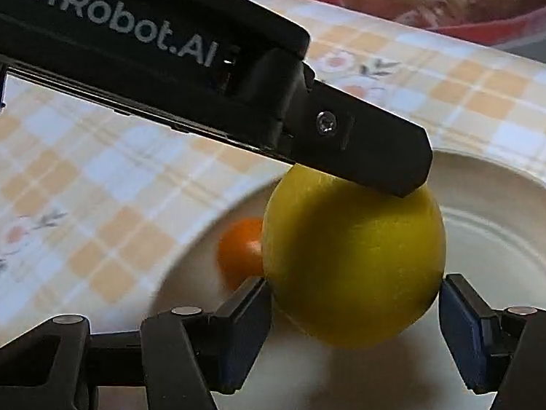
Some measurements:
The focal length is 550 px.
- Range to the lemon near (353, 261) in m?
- ~0.126 m.
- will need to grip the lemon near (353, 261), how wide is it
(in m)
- ~0.047 m.
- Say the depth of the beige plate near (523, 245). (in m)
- ~0.225 m.
